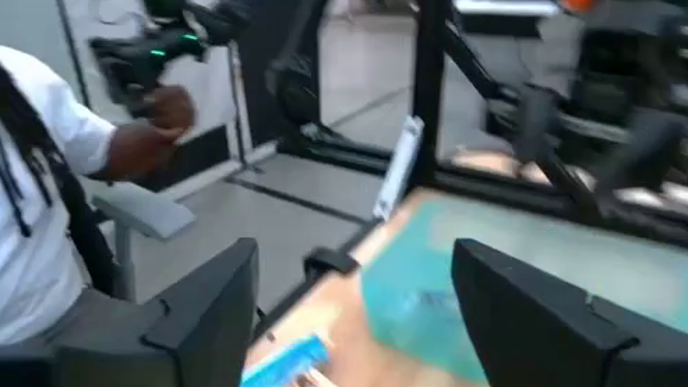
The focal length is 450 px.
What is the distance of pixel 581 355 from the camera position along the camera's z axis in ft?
0.218

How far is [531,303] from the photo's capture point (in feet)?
0.254

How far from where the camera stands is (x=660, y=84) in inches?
12.87

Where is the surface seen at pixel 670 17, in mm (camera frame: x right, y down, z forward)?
(225, -122, 321)

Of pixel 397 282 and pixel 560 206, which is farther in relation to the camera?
pixel 560 206

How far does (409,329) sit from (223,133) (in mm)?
2508

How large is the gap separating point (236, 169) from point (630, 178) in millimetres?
2684

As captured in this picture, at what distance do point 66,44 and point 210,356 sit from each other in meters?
2.266

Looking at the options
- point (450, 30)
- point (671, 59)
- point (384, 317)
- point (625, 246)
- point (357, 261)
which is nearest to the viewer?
point (671, 59)

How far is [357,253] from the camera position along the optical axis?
544 millimetres

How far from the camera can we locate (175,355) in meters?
0.057

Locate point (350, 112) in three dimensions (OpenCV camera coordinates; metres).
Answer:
(0.048, -0.639, 3.565)

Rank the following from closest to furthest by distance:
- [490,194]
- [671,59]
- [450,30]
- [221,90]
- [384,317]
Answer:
[671,59], [384,317], [450,30], [490,194], [221,90]

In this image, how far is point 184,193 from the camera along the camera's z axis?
98.78 inches

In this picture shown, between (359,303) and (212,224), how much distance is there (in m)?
1.882

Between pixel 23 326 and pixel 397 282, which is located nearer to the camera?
pixel 397 282

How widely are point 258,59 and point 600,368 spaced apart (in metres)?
2.910

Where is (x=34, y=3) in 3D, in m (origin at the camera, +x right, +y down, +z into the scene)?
(-1.282, -0.784, 1.748)

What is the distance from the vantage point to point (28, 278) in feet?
2.250

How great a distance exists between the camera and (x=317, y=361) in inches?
14.84

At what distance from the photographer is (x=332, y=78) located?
3.663 metres

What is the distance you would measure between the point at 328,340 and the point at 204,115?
7.632 ft
